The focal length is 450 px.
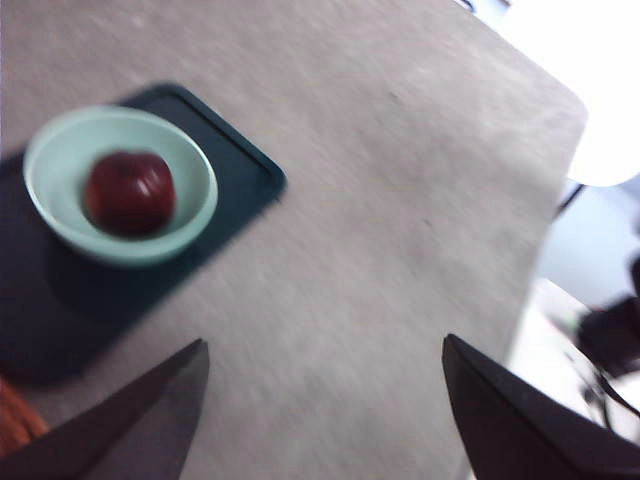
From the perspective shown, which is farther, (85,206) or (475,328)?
(475,328)

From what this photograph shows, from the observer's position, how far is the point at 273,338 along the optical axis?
35.8 centimetres

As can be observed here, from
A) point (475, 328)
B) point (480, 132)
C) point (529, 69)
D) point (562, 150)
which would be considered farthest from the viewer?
point (529, 69)

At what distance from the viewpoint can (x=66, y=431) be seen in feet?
0.258

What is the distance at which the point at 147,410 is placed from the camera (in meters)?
0.088

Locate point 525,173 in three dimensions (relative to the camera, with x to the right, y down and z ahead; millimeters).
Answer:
(268, -91, 617)

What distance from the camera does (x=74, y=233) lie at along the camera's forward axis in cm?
29.0

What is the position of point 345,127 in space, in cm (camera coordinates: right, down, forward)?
(2.1, -13.2, 53.0)

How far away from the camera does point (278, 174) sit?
44.3 centimetres

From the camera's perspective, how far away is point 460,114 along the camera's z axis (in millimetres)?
637

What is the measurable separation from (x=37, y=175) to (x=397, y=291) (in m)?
0.303

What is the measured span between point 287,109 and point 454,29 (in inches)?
16.78

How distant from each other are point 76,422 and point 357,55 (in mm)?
615

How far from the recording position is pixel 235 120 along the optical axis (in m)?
0.471

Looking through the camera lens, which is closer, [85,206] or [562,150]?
[85,206]

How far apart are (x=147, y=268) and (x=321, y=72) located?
0.345m

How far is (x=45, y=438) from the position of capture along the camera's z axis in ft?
0.252

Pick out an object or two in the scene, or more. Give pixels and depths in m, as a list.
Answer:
- bowl (190, 221): 0.346 m
